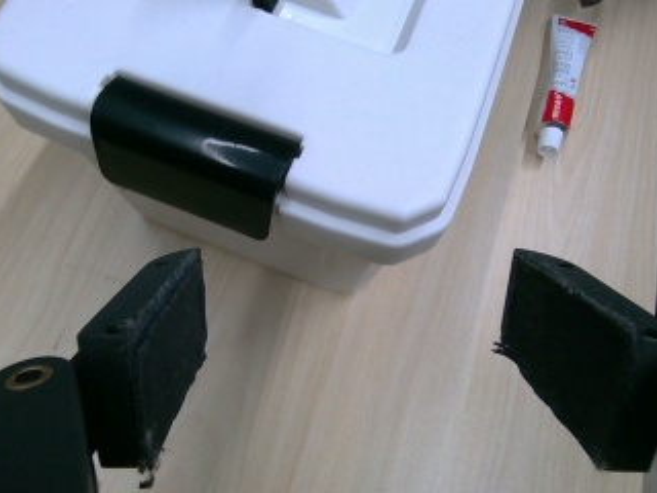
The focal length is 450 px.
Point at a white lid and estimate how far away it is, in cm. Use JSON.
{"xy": [551, 140], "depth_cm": 29.9}
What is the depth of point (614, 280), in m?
0.286
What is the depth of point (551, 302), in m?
0.085
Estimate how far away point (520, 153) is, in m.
0.316
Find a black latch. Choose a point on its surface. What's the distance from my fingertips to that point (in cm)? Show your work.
Where the fingertips would meet: at (354, 276), depth ≈ 11.4 cm
Black latch: at (183, 155), depth ≈ 13.9 cm
Ahead = object depth - fingertip depth = 13.9 - 11.4 = 2.5 cm
Right of the fingertips ≈ -5.1 cm
Down from the fingertips ≈ -3.6 cm
Straight-line distance = √(ahead² + right² + down²) = √(2.5² + (-5.1)² + (-3.6)²) = 6.7 cm
